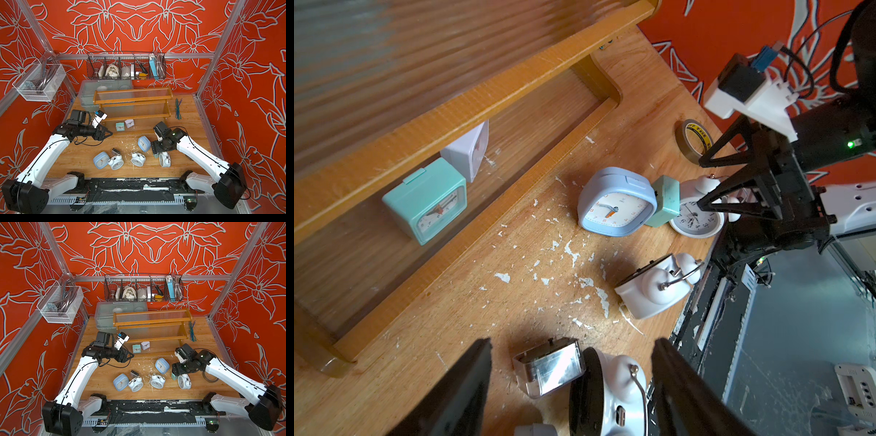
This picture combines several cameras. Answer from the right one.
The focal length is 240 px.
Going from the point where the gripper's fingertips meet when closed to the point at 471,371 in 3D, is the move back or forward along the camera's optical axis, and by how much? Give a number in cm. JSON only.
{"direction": "back", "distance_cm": 2.2}

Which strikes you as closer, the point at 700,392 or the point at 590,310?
the point at 700,392

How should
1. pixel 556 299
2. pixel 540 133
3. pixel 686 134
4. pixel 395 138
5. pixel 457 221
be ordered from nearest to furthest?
1. pixel 395 138
2. pixel 457 221
3. pixel 556 299
4. pixel 540 133
5. pixel 686 134

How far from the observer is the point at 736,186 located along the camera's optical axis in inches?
12.52

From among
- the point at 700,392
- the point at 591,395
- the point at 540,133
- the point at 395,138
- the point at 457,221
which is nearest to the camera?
the point at 700,392

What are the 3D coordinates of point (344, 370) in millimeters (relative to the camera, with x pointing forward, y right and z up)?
(177, -185, -109)

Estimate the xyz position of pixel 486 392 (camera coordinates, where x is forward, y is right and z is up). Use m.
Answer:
(0.091, -0.037, -0.062)

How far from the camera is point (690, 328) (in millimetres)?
399

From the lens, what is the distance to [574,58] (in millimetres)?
220

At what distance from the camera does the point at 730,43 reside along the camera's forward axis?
609 millimetres

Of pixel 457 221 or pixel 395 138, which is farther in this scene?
pixel 457 221

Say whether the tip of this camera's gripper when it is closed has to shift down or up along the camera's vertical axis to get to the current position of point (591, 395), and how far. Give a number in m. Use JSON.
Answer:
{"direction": "down", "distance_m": 0.106}

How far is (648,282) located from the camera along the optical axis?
271 mm

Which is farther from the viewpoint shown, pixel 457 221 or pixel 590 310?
pixel 590 310

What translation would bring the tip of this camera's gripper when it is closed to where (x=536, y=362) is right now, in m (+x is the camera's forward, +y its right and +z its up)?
(0.124, -0.038, -0.074)

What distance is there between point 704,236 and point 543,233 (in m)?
0.27

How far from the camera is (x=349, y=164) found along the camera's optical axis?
0.11 m

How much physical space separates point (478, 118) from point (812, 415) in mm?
685

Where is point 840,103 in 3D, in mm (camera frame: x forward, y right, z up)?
(269, 264, 112)

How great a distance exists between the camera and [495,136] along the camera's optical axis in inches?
12.95

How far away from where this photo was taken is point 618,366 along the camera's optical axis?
22.2cm

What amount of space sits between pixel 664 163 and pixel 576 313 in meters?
0.33

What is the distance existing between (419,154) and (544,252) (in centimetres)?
20.4

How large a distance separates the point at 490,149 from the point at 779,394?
597 millimetres

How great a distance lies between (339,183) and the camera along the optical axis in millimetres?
108

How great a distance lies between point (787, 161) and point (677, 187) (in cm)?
14.0

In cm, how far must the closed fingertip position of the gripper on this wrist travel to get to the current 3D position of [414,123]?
13.9
